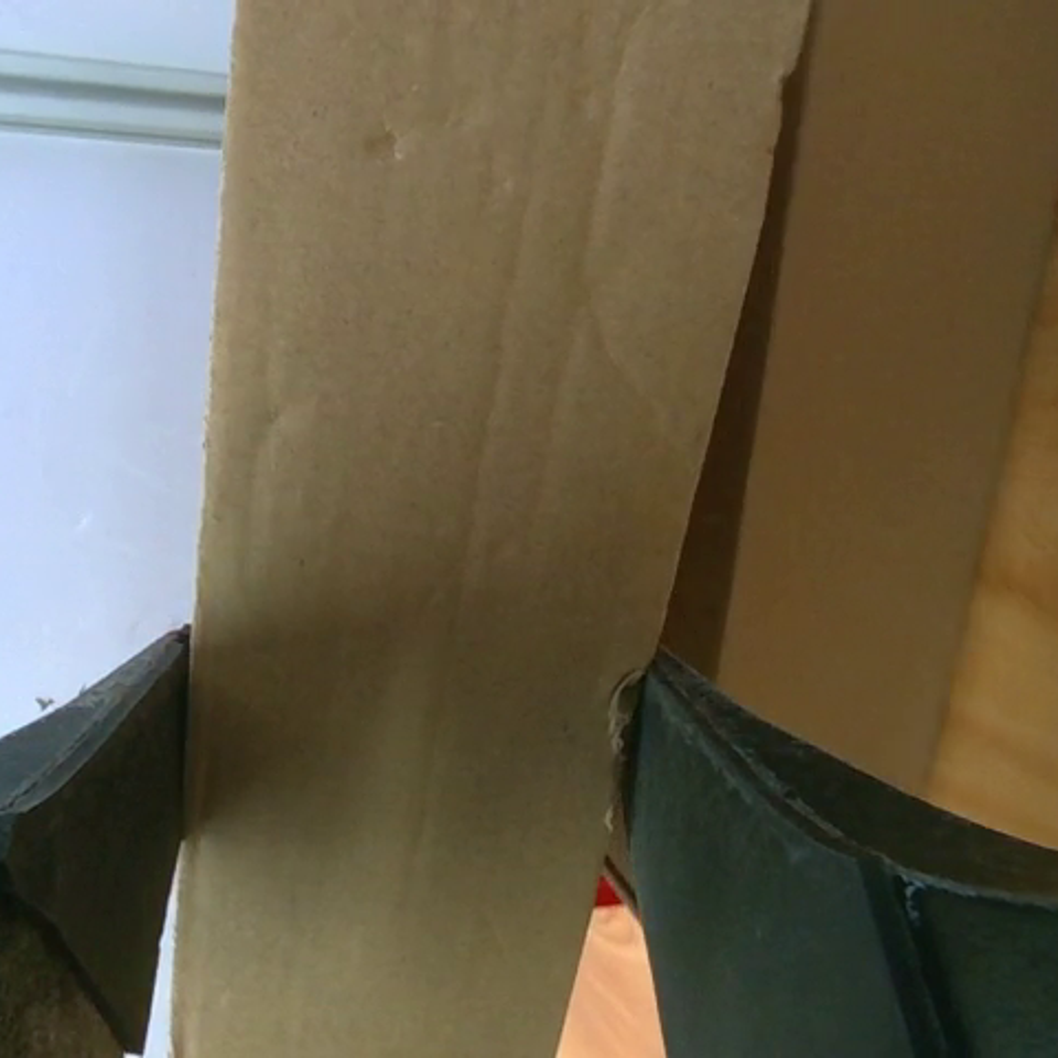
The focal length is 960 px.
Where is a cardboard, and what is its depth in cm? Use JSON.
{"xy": [497, 164], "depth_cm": 10.2}
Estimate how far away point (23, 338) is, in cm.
50.2
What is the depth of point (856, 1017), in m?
0.068
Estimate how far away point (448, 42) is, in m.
0.098
